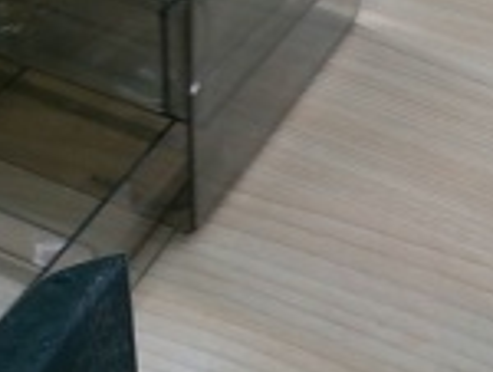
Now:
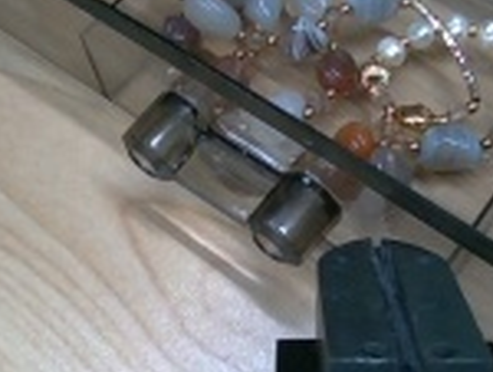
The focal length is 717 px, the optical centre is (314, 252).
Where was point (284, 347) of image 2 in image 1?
on the gripper
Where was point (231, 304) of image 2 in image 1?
out of view
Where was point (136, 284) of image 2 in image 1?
out of view
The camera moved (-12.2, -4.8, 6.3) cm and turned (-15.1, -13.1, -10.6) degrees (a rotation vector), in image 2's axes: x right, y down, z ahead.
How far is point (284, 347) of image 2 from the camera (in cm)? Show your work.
Match in image 1: it moves with the camera, so can't triangulate
Depth by eye ≈ 8.5 cm
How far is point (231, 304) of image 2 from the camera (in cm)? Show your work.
Match in image 1: out of view, so can't triangulate
Depth by eye ≈ 11.9 cm
